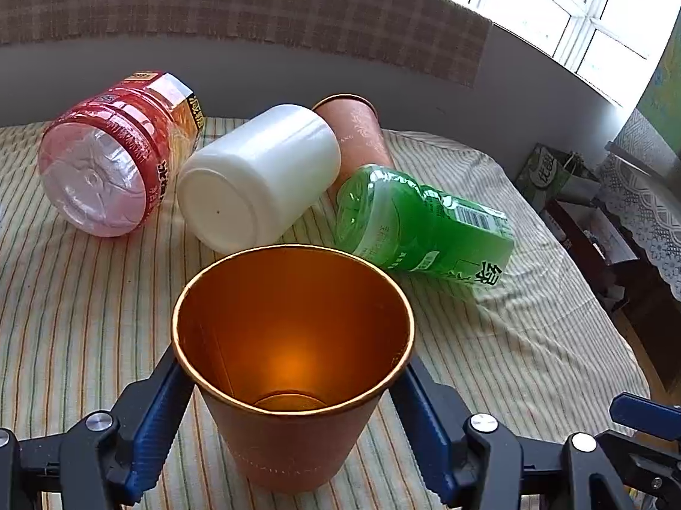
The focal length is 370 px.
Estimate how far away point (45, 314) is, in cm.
16.7
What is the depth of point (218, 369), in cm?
12.4
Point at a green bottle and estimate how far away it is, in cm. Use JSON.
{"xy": [393, 221], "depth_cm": 20.7}
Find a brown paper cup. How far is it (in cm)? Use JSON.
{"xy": [293, 340], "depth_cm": 13.9}
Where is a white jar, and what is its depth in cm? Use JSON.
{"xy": [246, 185], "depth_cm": 18.5}
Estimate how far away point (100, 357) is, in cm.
16.2
